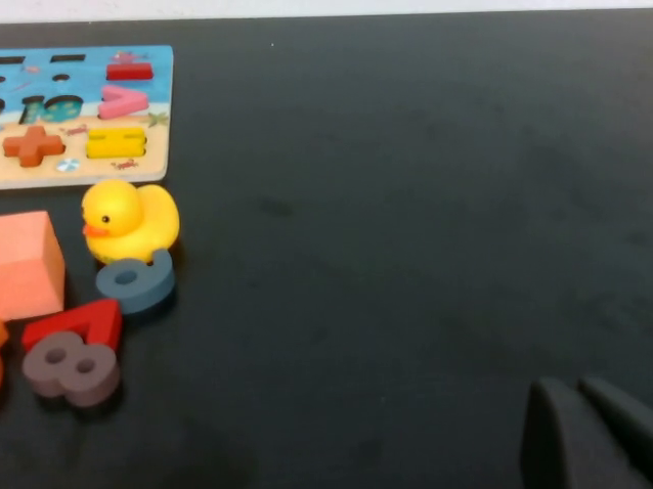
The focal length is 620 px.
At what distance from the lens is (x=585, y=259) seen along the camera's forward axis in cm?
34.0

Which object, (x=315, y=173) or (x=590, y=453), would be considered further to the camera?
(x=315, y=173)

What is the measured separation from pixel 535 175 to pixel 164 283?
0.24m

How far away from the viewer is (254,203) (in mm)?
370

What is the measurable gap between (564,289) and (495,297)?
0.122ft

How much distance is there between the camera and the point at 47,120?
43.1cm

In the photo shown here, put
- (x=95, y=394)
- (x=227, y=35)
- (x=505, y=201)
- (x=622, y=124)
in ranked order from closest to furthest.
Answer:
1. (x=95, y=394)
2. (x=505, y=201)
3. (x=622, y=124)
4. (x=227, y=35)

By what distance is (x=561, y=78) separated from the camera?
513 millimetres

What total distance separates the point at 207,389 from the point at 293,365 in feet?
0.13

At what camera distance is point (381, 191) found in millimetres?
382

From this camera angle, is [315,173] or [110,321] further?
[315,173]

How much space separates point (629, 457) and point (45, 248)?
0.26 m

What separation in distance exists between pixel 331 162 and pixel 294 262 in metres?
0.10

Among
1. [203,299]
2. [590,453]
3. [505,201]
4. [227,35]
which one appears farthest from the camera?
[227,35]

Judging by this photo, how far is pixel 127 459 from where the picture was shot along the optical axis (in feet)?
0.78

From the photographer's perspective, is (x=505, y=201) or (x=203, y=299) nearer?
(x=203, y=299)

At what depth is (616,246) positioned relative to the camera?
0.35 meters

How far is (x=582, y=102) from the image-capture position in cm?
48.0

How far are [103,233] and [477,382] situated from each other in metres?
0.19

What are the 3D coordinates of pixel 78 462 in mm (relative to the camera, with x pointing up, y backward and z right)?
(-84, -237, -95)

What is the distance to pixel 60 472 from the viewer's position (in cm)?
23.4

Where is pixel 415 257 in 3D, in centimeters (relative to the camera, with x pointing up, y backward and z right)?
(-0.7, -33.6, 4.8)

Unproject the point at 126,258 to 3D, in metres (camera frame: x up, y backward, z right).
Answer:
(-0.007, -0.311, -0.101)
